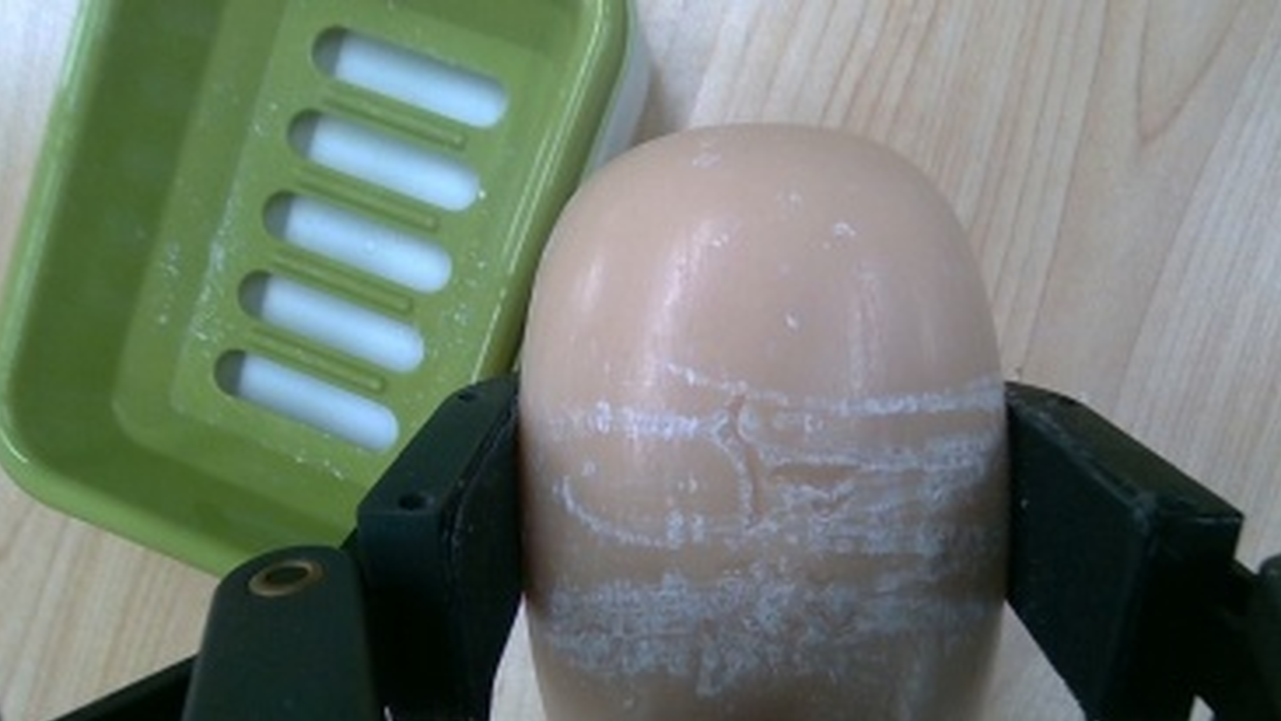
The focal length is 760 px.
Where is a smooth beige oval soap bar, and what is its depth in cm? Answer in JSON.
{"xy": [764, 390], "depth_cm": 6.8}
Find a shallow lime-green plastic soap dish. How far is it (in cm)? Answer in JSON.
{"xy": [320, 155], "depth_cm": 15.6}
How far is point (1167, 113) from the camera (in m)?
0.14
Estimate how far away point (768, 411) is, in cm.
6.8
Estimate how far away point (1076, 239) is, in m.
0.15
